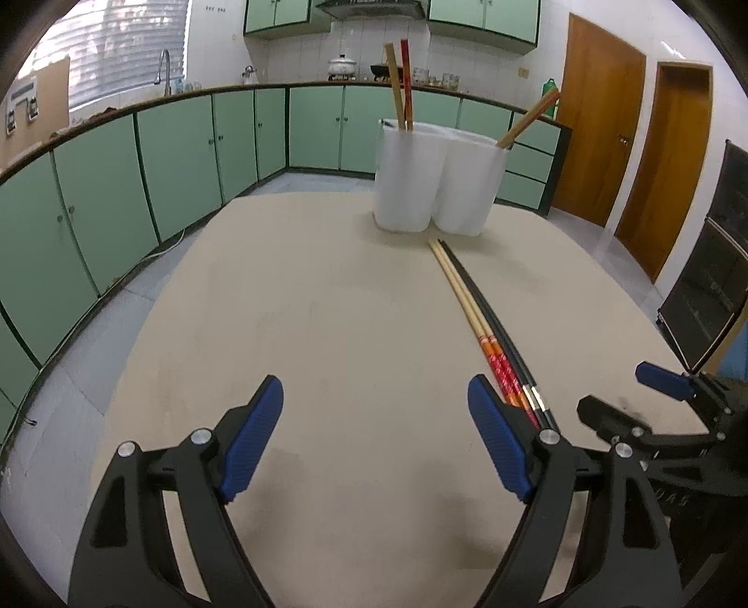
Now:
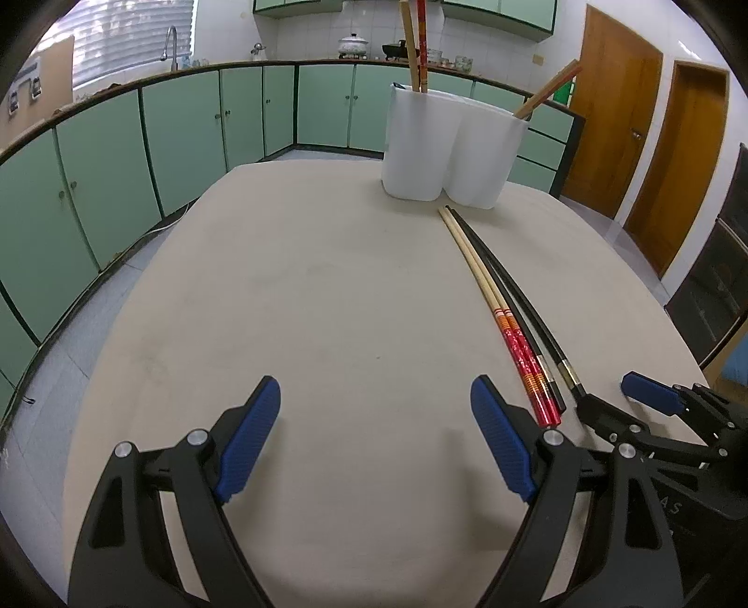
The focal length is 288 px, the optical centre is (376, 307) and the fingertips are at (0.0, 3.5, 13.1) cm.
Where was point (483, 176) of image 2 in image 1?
[469, 205]
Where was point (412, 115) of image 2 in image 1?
[399, 152]
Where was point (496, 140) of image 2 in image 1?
[480, 171]
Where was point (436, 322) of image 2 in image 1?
[427, 351]
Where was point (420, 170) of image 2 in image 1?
[409, 204]
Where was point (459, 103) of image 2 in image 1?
[444, 138]
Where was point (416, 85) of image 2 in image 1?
[402, 124]
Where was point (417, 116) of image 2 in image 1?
[404, 153]
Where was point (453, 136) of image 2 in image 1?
[439, 170]
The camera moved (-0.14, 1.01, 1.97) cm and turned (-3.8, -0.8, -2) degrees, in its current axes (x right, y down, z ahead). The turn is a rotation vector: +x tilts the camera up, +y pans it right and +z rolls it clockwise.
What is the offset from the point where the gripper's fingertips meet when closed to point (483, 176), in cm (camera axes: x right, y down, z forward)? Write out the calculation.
Match in image 1: (469, 205)
Lens distortion: too large to triangulate
Depth by eye ≈ 28.0 cm
Right of the camera ≈ 11.8 cm
Down from the camera ≈ -14.5 cm
From the fingertips = (right, down, depth) - fingertips = (11.8, -14.5, 28.0) - (0.0, 3.5, 13.1) = (11.8, -18.0, 14.9) cm
Is that point where the fingertips would close? no
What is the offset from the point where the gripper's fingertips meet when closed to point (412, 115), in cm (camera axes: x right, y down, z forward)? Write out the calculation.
Match in image 1: (399, 152)
Lens distortion: too large to triangulate
Depth by eye ≈ 22.3 cm
Right of the camera ≈ 3.3 cm
Down from the camera ≈ -17.8 cm
From the fingertips = (right, down, depth) - fingertips = (3.3, -17.8, 22.3) - (0.0, 3.5, 13.1) = (3.3, -21.3, 9.2) cm
Is that point where the fingertips would close? no
